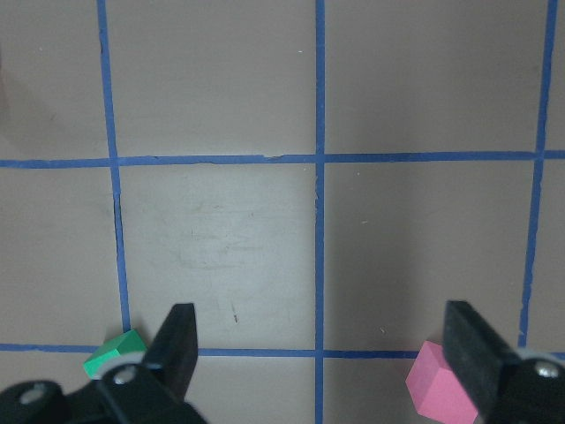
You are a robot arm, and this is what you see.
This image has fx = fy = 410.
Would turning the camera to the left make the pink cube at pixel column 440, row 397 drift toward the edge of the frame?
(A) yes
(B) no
A
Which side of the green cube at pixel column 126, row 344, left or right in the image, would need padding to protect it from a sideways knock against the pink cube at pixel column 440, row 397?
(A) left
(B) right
B
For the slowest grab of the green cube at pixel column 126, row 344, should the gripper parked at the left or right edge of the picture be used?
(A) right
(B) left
A
